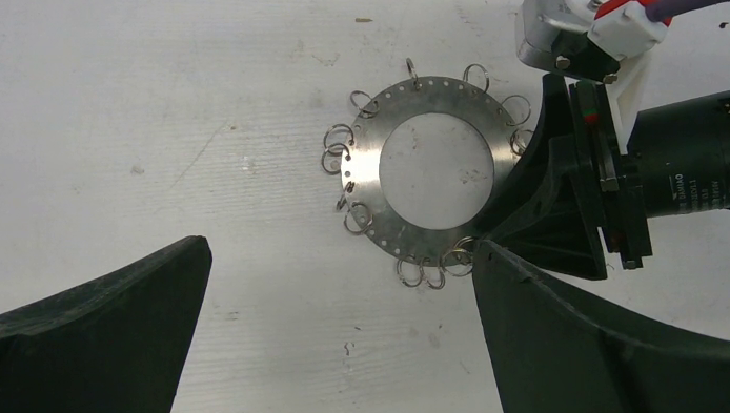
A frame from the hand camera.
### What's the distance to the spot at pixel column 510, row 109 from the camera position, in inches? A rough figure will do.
Approximately 14 inches.

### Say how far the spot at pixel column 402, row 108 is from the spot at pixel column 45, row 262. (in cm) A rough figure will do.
Approximately 27 centimetres.

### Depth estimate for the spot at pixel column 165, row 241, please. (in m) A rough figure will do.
Approximately 0.31 metres.

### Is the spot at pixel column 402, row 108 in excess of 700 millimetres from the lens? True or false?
False.

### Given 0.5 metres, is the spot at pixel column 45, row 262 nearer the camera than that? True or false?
True.

